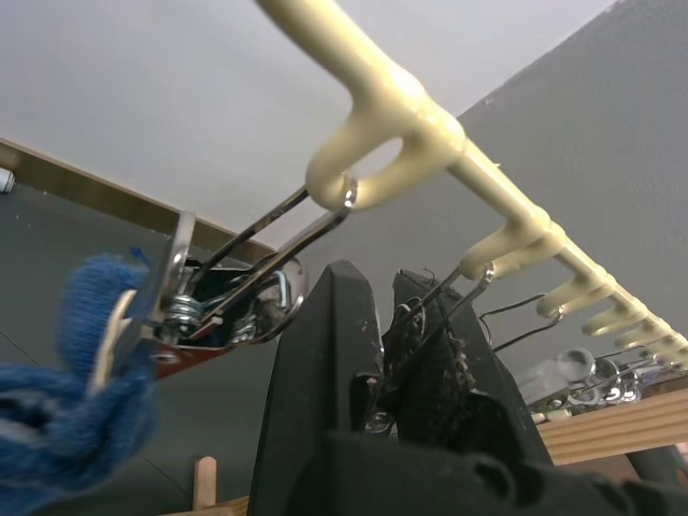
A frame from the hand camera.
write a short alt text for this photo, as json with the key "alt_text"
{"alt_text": "low close-up of clips hanging from a rail indoors, with a grey wall behind"}
Work out how far the spot at 589,34 is from the camera's viewpoint. A rough figure will do. Write numbers in words.
Seven hundred forty-eight millimetres
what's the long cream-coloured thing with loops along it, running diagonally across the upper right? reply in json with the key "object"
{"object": "hanging rail"}
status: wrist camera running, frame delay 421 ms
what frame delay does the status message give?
the frame delay is 421 ms.
Looking at this photo, what's the depth of the spot at 539,54? A rough figure will do. Write numbers in words.
Eight hundred fifty-one millimetres
How far back from the lens is the spot at 503,232? A rough figure will do. Write numbers in words.
Ninety-four millimetres
Guess how far the metal clip located at 441,323 is from the lens. A rough figure will do. Write numbers in words.
Seventy-seven millimetres
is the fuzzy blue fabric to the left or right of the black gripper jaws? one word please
left
